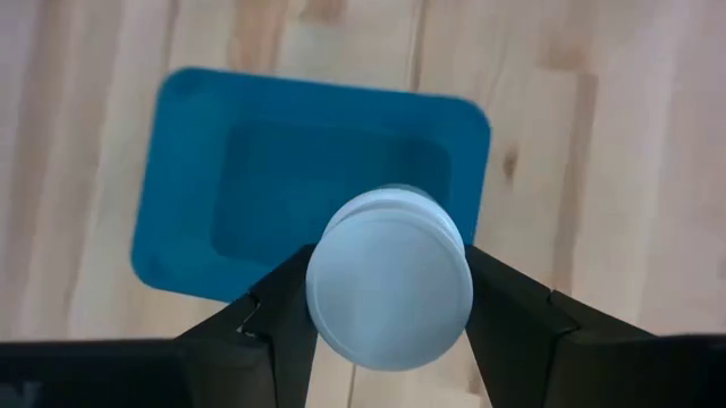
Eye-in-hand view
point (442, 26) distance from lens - 10.1 in
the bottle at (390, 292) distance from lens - 3.2 in
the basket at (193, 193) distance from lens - 9.8 in
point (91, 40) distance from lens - 11.5 in
